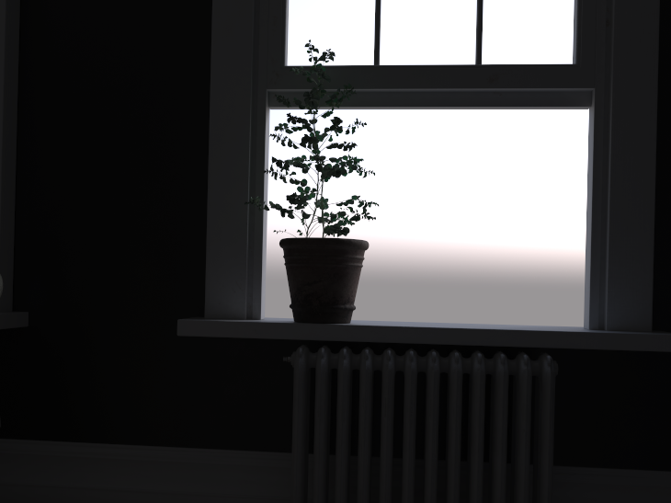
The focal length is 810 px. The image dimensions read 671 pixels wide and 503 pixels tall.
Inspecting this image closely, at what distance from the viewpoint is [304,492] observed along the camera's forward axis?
326 cm

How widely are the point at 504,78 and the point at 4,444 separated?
2739 millimetres

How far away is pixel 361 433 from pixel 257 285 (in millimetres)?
786

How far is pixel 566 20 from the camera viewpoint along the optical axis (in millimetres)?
3450

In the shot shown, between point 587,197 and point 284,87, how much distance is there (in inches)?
53.6

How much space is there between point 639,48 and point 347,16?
1198 mm

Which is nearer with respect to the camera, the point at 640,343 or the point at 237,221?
the point at 640,343

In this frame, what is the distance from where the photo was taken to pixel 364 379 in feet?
10.3

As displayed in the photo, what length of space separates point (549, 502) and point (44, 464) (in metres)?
2.19

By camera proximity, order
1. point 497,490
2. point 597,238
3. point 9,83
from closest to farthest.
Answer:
point 497,490 < point 597,238 < point 9,83

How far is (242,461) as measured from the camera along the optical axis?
11.6 ft

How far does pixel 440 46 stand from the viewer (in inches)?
137

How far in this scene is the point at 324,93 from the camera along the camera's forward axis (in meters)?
3.37

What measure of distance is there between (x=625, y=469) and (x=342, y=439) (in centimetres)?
124

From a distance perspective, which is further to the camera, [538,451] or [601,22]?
[601,22]

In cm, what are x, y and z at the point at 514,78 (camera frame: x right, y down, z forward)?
(74, -71, 343)

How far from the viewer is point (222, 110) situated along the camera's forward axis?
3498 millimetres

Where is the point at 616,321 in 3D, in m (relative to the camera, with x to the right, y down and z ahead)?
(1.13, 0.28, 3.32)

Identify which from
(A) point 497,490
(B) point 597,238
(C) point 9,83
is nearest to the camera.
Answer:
(A) point 497,490

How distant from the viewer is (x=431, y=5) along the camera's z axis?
3500 millimetres

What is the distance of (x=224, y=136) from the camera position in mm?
3493

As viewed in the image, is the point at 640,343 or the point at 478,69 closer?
the point at 640,343

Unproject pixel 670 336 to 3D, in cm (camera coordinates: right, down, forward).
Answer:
(128, 32, 315)
